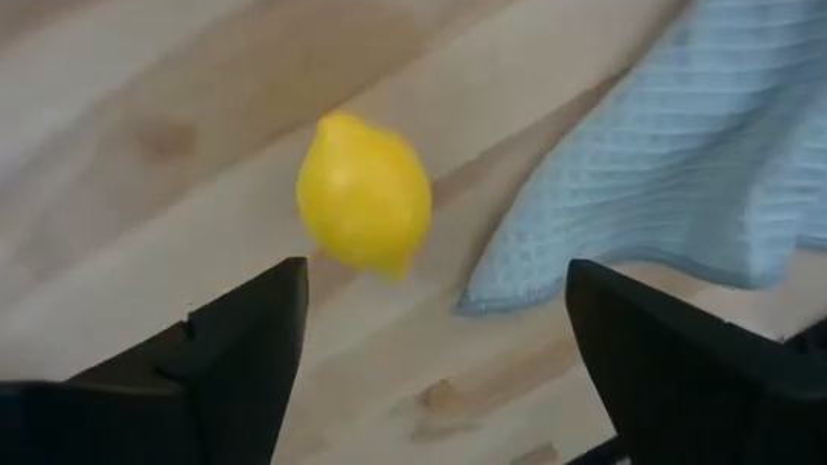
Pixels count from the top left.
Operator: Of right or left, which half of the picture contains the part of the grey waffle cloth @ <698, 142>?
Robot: right
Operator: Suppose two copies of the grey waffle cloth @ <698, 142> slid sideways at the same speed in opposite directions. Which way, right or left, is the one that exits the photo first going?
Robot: right
